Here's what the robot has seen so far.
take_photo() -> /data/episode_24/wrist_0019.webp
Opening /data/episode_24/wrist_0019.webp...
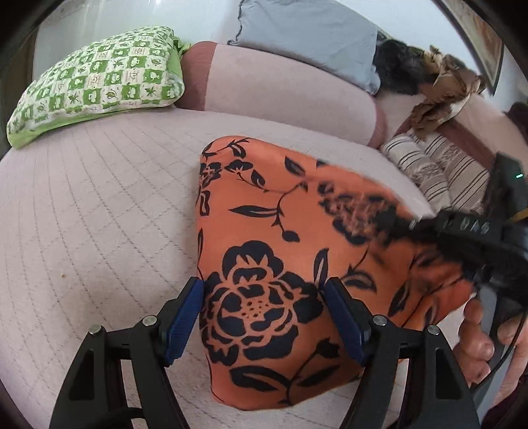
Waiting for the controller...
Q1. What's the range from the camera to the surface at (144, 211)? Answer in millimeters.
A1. By my estimate, the surface at (144, 211) is 201 millimeters from the camera.

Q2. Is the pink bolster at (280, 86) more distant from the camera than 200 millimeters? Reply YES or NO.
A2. YES

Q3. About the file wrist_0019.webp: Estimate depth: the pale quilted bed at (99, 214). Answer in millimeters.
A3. The pale quilted bed at (99, 214) is at a depth of 175 millimeters.

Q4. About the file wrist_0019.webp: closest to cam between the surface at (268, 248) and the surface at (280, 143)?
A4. Of the surface at (268, 248) and the surface at (280, 143), the camera is closer to the surface at (268, 248).

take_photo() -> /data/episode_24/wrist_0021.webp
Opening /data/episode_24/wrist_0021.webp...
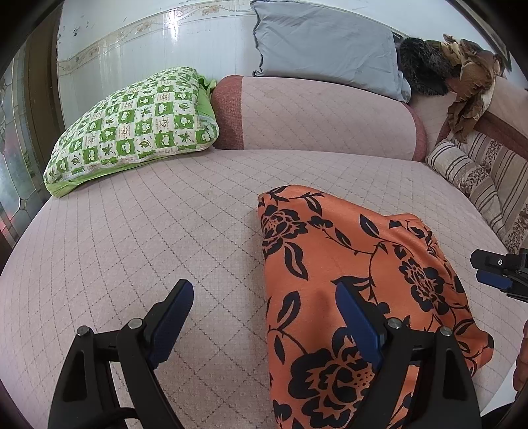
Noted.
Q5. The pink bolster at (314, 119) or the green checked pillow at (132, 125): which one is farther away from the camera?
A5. Looking at the pink bolster at (314, 119) and the green checked pillow at (132, 125), the one further back is the pink bolster.

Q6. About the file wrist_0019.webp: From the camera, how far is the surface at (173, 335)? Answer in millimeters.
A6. The depth at the surface at (173, 335) is 69 millimeters.

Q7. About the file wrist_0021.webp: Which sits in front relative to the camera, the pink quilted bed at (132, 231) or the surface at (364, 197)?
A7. Between the pink quilted bed at (132, 231) and the surface at (364, 197), the one closer to the camera is the pink quilted bed at (132, 231).

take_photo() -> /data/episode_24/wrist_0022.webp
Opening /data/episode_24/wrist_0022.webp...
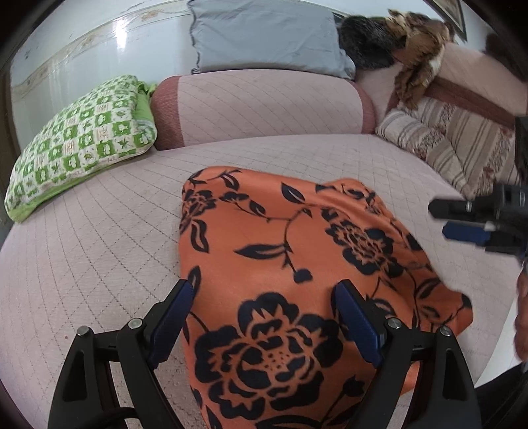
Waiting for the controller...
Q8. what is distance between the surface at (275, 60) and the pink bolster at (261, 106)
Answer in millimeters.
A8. The Euclidean distance from the surface at (275, 60) to the pink bolster at (261, 106) measures 233 millimeters.

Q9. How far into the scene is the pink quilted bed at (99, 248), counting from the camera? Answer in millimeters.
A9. The distance between the lens and the pink quilted bed at (99, 248) is 210 millimeters.

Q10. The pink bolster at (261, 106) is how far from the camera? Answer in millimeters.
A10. The picture puts the pink bolster at (261, 106) at a depth of 513 millimeters.

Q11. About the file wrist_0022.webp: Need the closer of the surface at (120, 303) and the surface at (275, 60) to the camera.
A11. Of the two, the surface at (120, 303) and the surface at (275, 60), the one nearest the camera is the surface at (120, 303).

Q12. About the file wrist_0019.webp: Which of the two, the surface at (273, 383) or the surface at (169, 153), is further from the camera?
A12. Given the surface at (273, 383) and the surface at (169, 153), the farther one from the lens is the surface at (169, 153).

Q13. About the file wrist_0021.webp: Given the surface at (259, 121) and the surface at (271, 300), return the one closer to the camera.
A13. Comparing the surface at (259, 121) and the surface at (271, 300), the smaller distance from the camera belongs to the surface at (271, 300).

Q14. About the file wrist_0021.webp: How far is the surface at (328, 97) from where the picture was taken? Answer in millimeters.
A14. The surface at (328, 97) sits 498 millimeters from the camera.

